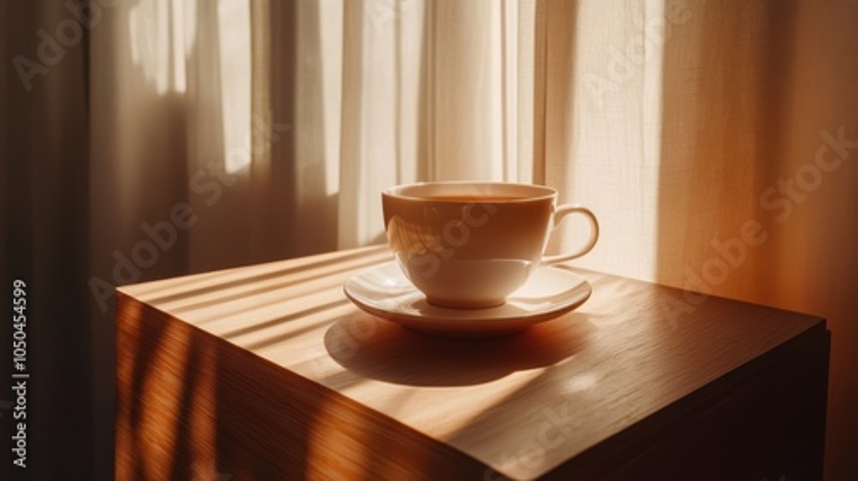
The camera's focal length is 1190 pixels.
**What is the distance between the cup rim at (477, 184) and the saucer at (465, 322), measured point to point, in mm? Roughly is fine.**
From the cup rim at (477, 184) to the saucer at (465, 322) it is 119 millimetres.

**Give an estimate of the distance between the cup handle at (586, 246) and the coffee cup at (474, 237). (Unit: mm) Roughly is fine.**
The cup handle at (586, 246) and the coffee cup at (474, 237) are 95 millimetres apart.

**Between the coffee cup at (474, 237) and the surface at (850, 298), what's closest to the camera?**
Comparing the coffee cup at (474, 237) and the surface at (850, 298), the smaller distance from the camera belongs to the coffee cup at (474, 237).

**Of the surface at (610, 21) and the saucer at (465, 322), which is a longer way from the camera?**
Of the surface at (610, 21) and the saucer at (465, 322), the one farther from the camera is the surface at (610, 21).

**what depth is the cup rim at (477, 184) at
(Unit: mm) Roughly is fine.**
The camera's distance to the cup rim at (477, 184) comes out to 751 millimetres.

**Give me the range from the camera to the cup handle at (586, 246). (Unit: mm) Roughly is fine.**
Along the camera's viewing axis, the cup handle at (586, 246) is 741 millimetres out.

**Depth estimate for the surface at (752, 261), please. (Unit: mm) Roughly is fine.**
The z-distance from the camera to the surface at (752, 261) is 840 millimetres.

